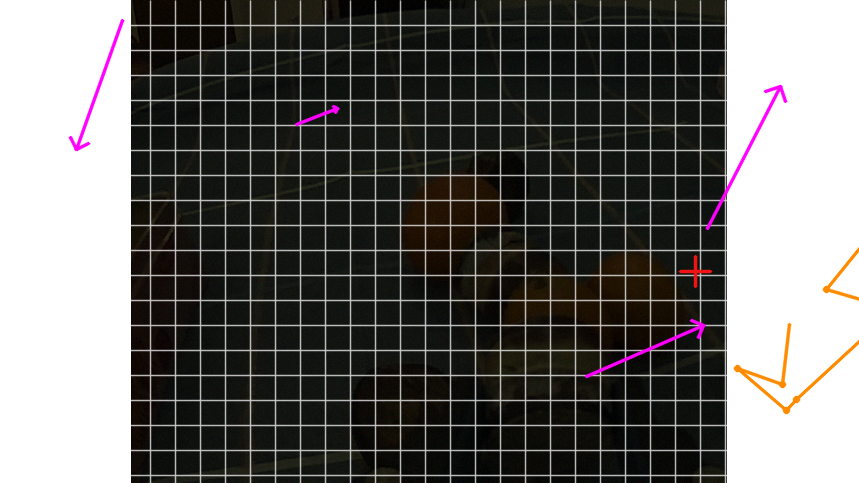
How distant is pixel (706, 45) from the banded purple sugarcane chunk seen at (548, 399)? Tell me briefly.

Estimated: 45.8 centimeters.

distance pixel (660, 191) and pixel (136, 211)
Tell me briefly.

Just about 28.3 centimeters.

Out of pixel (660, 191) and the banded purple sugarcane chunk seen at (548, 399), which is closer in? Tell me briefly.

The banded purple sugarcane chunk seen at (548, 399) is nearer the lens.

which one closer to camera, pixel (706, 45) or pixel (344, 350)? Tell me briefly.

Pretty sure it's pixel (344, 350).

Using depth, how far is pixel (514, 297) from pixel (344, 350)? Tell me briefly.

About 7.2 centimeters apart.

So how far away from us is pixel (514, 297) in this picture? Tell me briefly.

Approximately 15.4 centimeters.

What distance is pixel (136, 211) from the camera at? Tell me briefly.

Looks like 21.6 centimeters.

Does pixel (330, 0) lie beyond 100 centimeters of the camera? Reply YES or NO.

YES

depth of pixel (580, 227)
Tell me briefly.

Depth: 22.9 centimeters.

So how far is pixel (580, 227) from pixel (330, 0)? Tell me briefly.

Just about 232.6 centimeters.

